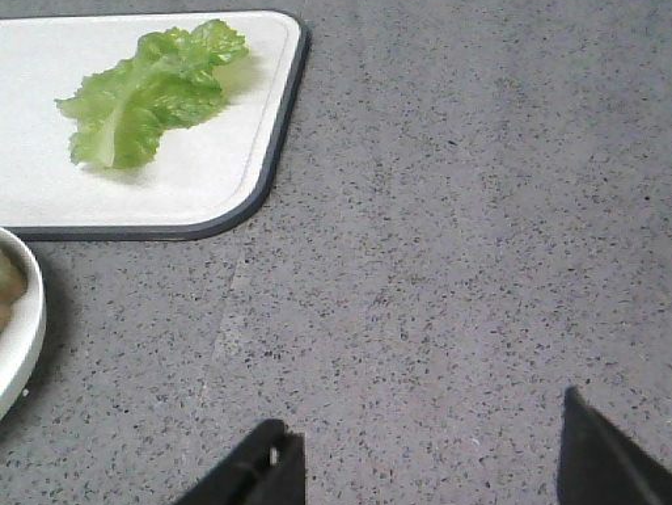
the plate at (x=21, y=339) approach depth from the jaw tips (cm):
20
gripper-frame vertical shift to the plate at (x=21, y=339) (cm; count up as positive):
-7
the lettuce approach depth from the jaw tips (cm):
34
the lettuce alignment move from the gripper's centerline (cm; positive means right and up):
[-19, 3]
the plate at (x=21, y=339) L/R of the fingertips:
left
